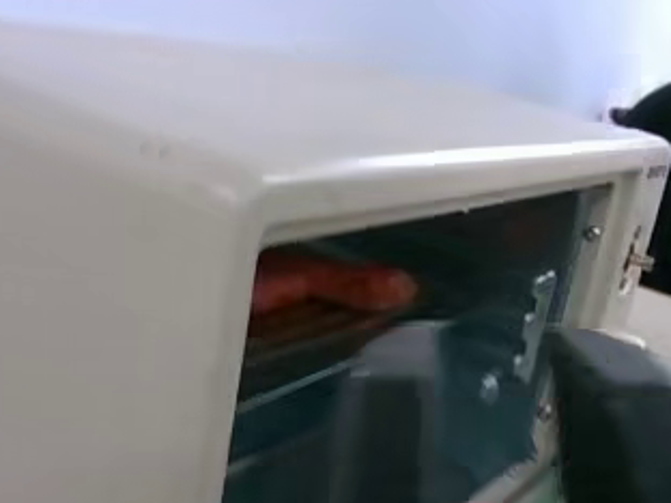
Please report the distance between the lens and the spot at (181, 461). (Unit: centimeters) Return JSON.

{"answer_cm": 18.1}

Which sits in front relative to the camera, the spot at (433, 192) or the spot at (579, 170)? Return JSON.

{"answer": "spot at (433, 192)"}

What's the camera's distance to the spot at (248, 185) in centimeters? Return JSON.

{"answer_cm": 16.9}

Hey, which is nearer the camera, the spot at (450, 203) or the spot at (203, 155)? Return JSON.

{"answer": "spot at (203, 155)"}

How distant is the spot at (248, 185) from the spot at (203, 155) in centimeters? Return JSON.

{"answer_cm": 1.5}

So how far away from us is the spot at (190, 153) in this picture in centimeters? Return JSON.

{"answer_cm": 17.9}

